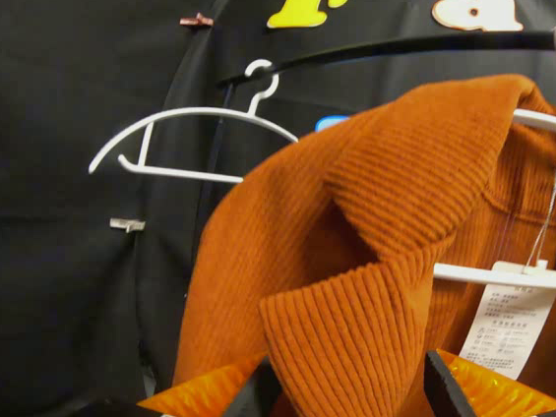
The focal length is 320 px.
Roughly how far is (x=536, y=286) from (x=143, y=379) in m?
1.266

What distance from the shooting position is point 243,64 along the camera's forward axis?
831mm

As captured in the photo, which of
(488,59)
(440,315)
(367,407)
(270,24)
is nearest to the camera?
(367,407)

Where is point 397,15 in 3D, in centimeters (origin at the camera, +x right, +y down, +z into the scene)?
(26.7, -57.2, 62.5)

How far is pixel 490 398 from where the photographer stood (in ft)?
0.231

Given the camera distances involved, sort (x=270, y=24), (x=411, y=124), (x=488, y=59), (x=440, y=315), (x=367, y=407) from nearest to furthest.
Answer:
(x=367, y=407), (x=411, y=124), (x=440, y=315), (x=488, y=59), (x=270, y=24)

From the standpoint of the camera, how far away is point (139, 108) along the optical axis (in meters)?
0.858

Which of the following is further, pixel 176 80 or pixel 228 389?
pixel 176 80

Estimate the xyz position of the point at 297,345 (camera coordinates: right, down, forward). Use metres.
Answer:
(0.004, 0.051, 0.095)

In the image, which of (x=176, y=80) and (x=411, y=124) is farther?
(x=176, y=80)

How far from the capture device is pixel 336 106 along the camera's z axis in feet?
2.309

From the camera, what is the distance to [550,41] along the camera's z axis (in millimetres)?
116

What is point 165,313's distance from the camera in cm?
91.6

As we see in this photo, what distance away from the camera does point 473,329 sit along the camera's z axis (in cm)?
14.7

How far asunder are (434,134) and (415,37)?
0.173 metres

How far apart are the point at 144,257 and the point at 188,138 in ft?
1.450

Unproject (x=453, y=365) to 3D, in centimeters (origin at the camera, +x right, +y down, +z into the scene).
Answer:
(7.1, 7.9, 10.4)

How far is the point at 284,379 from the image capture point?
0.092 meters

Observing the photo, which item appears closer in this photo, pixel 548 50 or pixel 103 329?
pixel 548 50

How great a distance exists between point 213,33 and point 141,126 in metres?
0.815

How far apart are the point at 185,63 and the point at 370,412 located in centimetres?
109.0

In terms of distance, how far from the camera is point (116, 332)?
2.917 feet

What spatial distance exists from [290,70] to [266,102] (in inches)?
17.89
